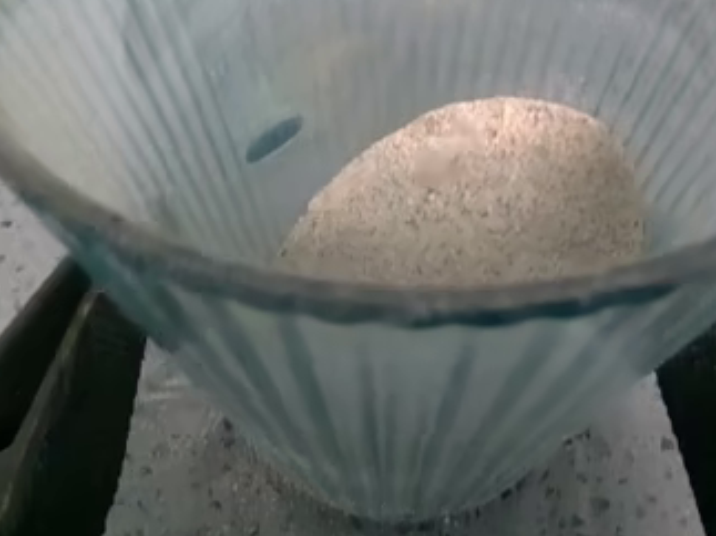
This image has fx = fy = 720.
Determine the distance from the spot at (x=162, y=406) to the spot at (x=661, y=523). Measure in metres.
Around 0.100 metres
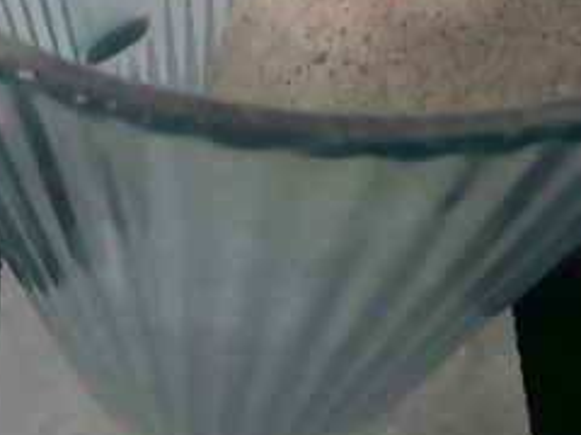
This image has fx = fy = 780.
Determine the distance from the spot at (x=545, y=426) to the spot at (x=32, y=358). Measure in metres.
Around 0.335 metres
